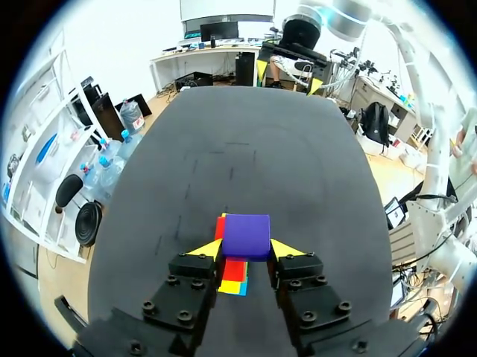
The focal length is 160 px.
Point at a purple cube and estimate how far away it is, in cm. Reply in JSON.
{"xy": [247, 230], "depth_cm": 10.0}
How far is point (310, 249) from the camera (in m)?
0.240
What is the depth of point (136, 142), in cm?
94.4
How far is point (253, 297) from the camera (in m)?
0.197
